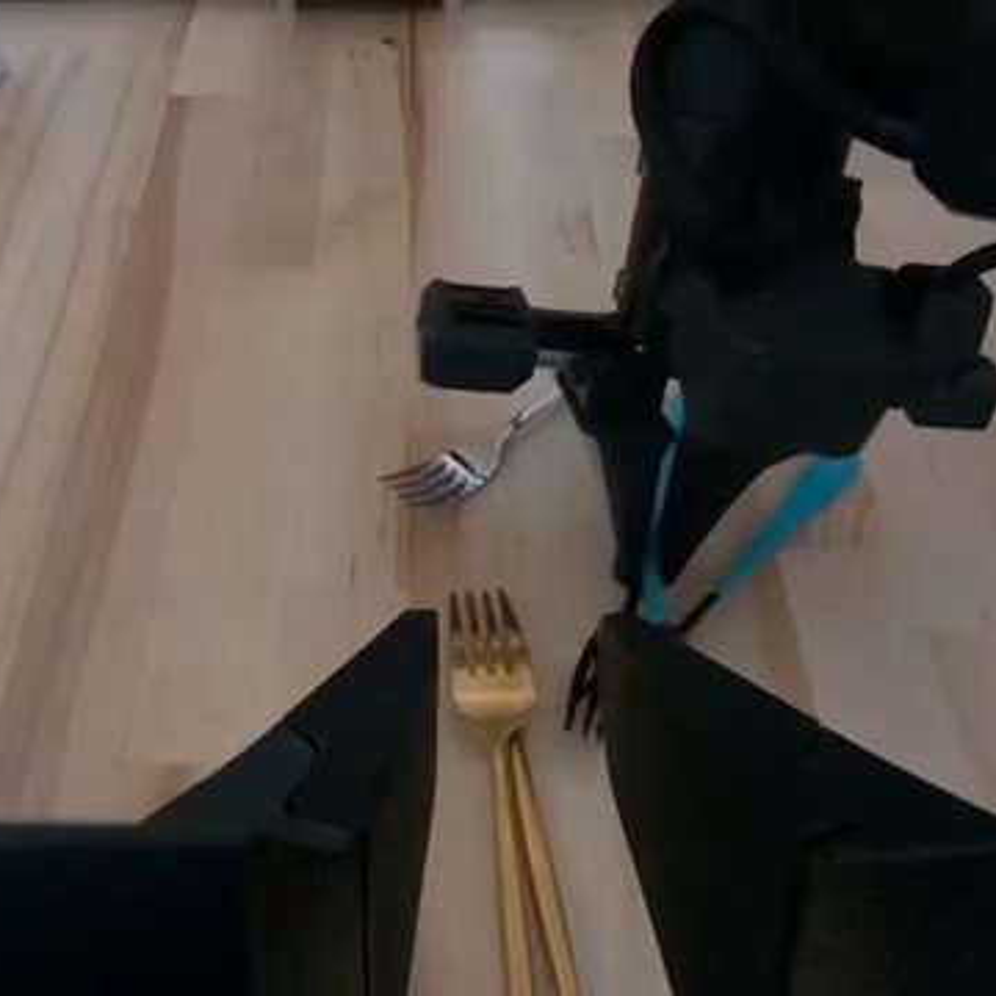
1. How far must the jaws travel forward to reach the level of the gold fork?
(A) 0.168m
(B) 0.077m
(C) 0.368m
(A) 0.168m
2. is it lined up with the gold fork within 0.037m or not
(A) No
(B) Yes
(A) No
